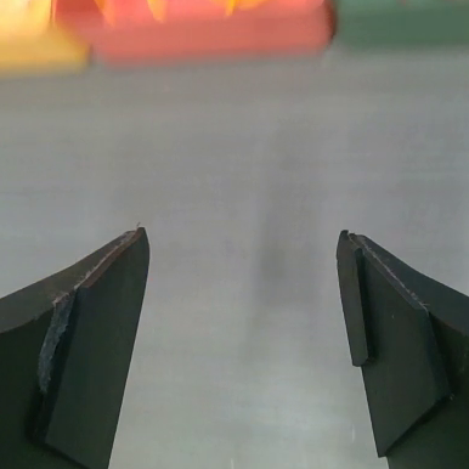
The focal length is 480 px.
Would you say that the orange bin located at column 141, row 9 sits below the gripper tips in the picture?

No.

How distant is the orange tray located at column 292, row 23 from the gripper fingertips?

18.7 centimeters.

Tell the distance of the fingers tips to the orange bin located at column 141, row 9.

28.6 centimeters.

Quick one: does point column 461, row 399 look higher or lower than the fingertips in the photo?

Lower.

